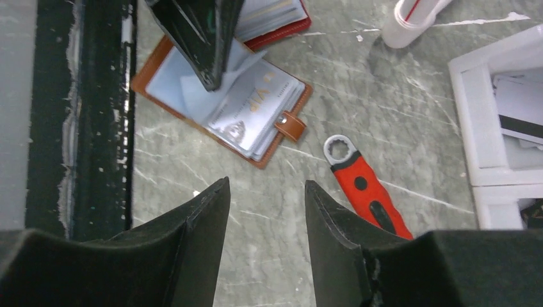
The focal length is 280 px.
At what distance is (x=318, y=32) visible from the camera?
1.005ft

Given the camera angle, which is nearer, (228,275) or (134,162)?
(228,275)

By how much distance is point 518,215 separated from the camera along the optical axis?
22.7 centimetres

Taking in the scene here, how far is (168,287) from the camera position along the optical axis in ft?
0.219

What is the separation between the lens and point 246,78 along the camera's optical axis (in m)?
0.287

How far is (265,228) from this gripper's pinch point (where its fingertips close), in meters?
0.151

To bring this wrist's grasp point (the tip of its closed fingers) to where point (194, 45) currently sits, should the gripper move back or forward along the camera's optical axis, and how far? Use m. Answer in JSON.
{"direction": "forward", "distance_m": 0.078}

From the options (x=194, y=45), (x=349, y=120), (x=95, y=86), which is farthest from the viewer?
(x=95, y=86)

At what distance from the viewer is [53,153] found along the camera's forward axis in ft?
1.015

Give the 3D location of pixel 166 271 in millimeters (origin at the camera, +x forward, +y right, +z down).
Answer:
(65, -26, 28)

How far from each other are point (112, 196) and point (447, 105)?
0.372 m

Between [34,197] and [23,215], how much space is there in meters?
0.023

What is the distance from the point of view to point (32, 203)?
1.001 ft

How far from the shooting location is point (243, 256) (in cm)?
28.6

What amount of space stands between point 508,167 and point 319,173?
0.535 feet

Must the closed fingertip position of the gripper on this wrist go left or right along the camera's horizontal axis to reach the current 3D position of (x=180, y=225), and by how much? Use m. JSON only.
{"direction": "left", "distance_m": 0.023}

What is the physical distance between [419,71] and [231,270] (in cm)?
28.7

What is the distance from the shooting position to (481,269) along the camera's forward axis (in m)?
0.030

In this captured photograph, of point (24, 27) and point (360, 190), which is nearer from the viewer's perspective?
point (360, 190)

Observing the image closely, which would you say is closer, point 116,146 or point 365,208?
point 365,208

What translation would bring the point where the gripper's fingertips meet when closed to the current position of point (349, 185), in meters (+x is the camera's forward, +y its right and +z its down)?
(0.123, 0.077, 0.014)

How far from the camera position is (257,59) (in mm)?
278

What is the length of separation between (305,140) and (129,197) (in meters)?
0.203

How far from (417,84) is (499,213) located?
5.64 inches

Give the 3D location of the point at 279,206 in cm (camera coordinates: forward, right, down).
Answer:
(28.9, 0.3, 5.6)

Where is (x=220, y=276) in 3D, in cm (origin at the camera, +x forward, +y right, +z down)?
(28.6, -5.8, 12.9)

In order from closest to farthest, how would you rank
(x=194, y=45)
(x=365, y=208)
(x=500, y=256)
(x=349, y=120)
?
(x=500, y=256)
(x=194, y=45)
(x=365, y=208)
(x=349, y=120)
